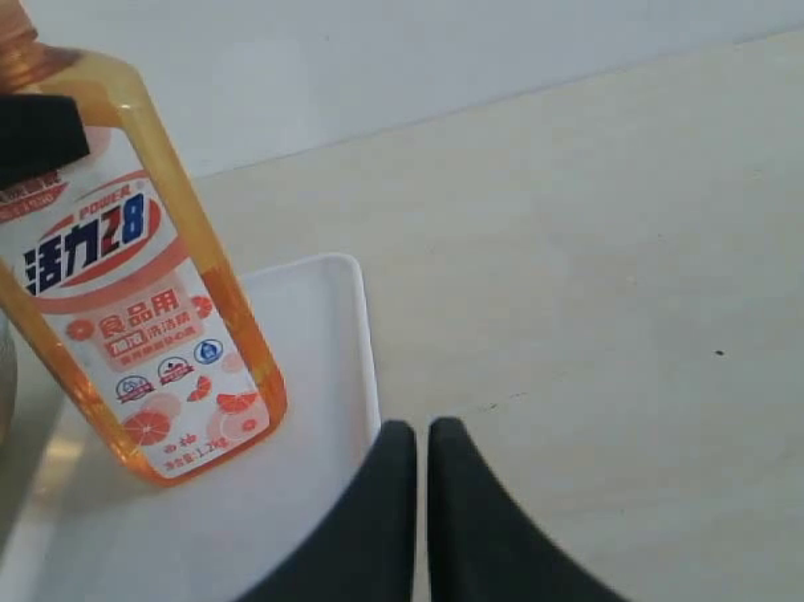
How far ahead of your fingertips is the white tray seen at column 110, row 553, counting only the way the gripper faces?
16.2 centimetres.
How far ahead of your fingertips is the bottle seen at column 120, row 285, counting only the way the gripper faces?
16.8 centimetres.
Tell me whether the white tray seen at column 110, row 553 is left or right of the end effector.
Left.
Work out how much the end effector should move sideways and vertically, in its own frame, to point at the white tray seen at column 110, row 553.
Left: 15.2 centimetres, then down: 16.6 centimetres.
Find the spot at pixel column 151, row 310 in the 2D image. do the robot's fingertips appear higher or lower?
Lower.
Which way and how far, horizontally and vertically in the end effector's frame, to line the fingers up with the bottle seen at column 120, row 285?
Left: 12.9 centimetres, then down: 2.6 centimetres.
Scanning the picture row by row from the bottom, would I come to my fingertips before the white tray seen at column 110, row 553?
No.
